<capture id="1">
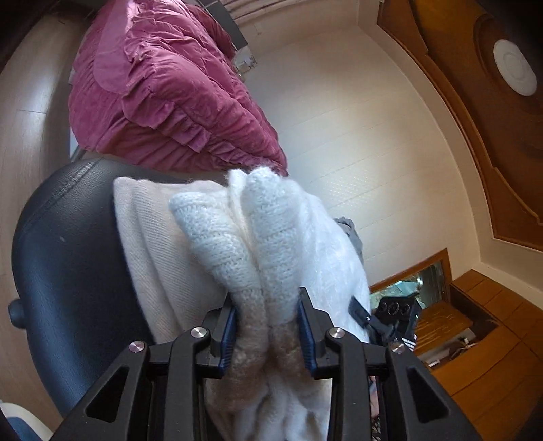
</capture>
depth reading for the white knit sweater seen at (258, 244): 9.9 cm
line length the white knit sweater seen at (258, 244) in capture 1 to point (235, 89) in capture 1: 97.2 cm
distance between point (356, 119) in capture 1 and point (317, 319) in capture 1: 275.3 cm
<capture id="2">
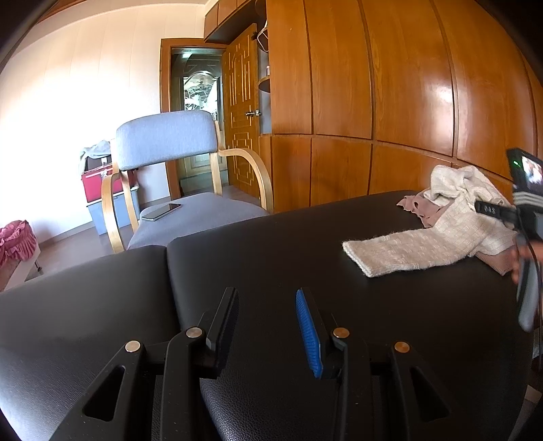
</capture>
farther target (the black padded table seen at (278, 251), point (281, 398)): the black padded table seen at (278, 251)
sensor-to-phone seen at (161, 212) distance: 72.0 cm
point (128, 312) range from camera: 21.1 cm
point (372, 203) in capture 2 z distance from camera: 51.3 cm
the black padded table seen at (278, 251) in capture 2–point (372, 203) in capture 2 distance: 34.5 cm
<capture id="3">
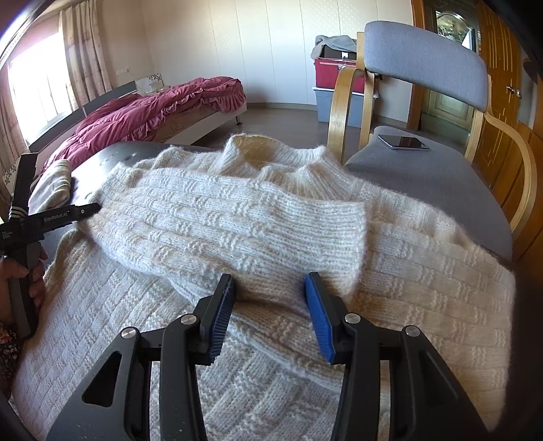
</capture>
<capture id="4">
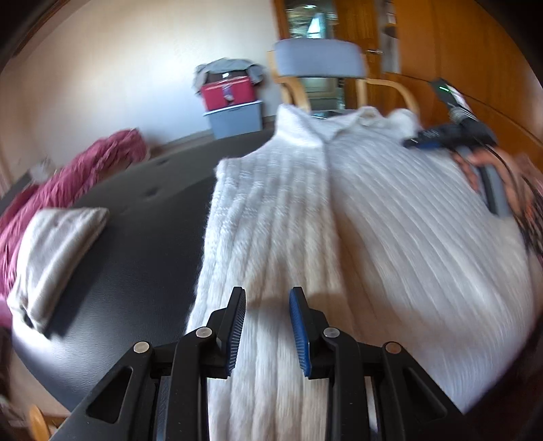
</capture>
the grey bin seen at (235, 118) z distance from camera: 181.1 cm
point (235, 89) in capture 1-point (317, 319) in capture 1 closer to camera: point (317, 319) in capture 1
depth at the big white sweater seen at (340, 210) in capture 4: 19.6 cm
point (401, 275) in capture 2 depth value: 25.5 cm
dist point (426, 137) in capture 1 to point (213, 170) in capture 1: 273.4 cm
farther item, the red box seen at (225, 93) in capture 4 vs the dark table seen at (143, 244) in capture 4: the red box
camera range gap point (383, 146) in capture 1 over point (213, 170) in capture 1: 128.9 cm
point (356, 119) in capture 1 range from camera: 213.0 cm
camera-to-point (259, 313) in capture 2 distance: 21.9 cm
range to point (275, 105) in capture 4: 210.0 cm
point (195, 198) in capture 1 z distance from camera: 9.8 cm
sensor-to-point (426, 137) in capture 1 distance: 188.7 cm
